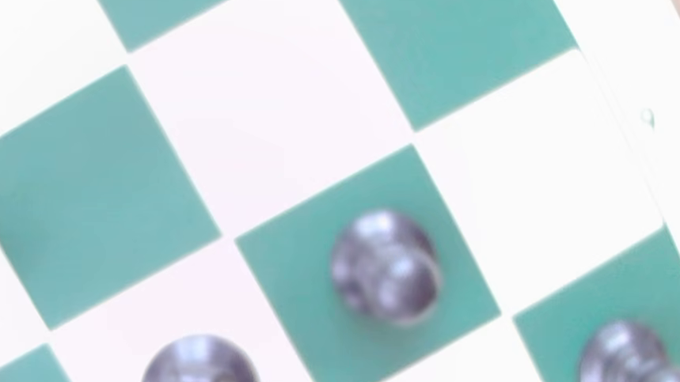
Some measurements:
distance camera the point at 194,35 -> It's about 168 mm away.
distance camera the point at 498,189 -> It's about 174 mm away.
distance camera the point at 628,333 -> It's about 172 mm away.
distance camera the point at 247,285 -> It's about 171 mm away.
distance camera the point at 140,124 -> It's about 168 mm away.
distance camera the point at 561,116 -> It's about 174 mm away.
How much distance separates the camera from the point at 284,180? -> Roughly 170 mm from the viewpoint.
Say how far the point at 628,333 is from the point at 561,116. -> It's about 42 mm.
